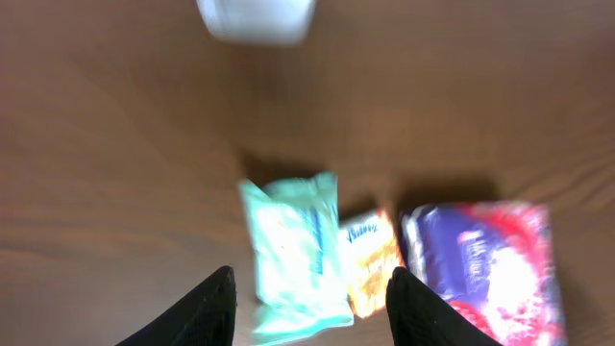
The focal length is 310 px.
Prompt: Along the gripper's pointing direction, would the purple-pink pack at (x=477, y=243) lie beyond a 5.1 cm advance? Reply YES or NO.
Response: YES

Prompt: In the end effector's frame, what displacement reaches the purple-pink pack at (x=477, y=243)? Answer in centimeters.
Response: Right: 13.2 cm, down: 8.5 cm, forward: 12.4 cm

